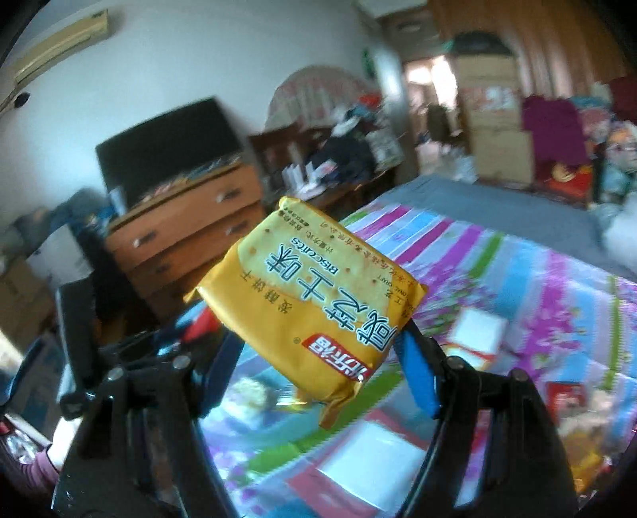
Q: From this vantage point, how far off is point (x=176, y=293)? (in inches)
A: 44.2
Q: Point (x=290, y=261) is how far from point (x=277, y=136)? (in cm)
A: 180.1
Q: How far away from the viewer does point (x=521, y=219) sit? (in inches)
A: 26.1
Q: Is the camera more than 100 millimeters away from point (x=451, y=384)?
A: no
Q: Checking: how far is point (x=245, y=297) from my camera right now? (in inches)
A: 3.6
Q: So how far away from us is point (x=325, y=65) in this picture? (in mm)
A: 1749
